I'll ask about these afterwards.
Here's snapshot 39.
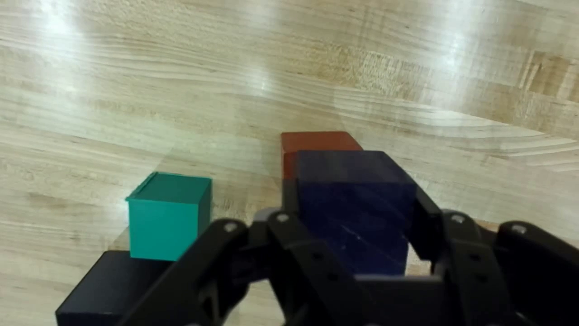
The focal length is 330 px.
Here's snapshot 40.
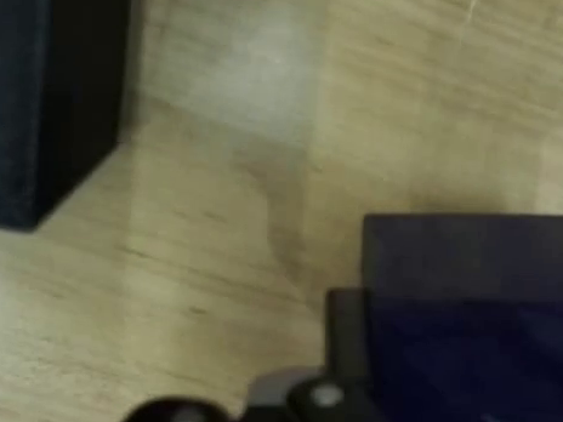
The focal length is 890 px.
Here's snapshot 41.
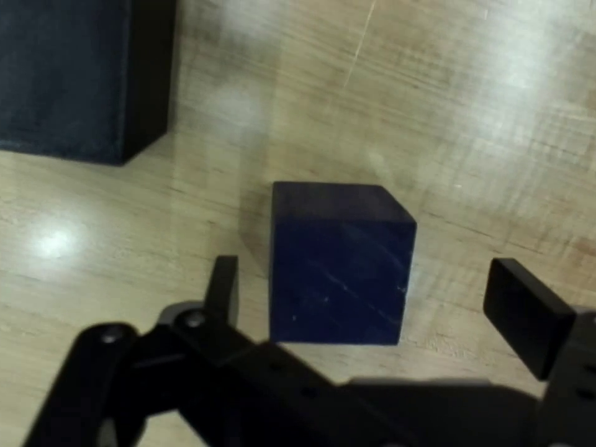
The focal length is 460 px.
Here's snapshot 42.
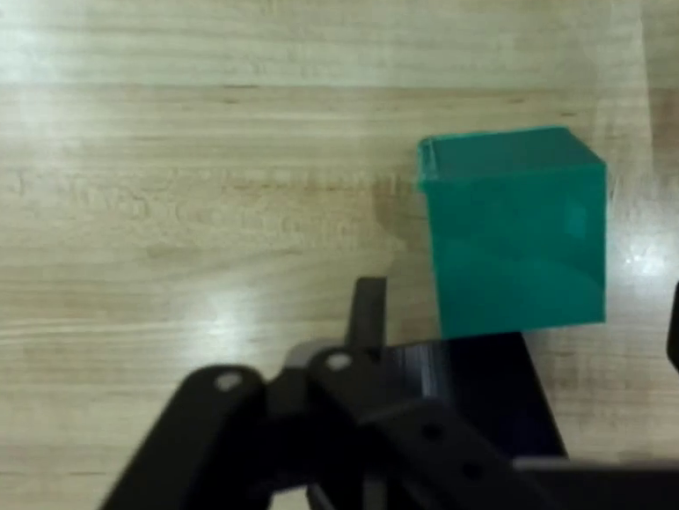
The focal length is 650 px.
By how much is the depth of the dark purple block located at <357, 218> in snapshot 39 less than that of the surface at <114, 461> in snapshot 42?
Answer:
11.4 centimetres
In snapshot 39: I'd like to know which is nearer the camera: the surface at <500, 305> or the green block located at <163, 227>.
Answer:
the surface at <500, 305>
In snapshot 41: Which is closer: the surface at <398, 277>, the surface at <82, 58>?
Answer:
the surface at <82, 58>
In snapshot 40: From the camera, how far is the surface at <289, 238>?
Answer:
21.3 centimetres
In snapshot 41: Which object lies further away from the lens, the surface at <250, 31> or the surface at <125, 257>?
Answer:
the surface at <125, 257>
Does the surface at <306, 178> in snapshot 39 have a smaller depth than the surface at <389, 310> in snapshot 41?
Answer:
yes
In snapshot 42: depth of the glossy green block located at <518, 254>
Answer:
15.8 centimetres
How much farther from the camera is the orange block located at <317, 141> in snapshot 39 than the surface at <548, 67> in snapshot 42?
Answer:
4.0 centimetres
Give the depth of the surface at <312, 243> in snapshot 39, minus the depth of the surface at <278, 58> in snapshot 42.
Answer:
-9.2 centimetres
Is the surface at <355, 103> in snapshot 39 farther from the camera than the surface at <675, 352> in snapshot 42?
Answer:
yes
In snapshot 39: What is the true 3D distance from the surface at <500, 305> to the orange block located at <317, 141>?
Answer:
15.9 centimetres
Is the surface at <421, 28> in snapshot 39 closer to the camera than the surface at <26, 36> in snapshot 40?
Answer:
no
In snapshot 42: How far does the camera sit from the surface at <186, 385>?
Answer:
11.3 centimetres
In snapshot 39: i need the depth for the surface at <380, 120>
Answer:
24.3 centimetres
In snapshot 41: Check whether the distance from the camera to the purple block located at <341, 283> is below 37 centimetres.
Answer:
yes
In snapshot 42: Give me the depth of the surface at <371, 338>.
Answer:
12.9 centimetres
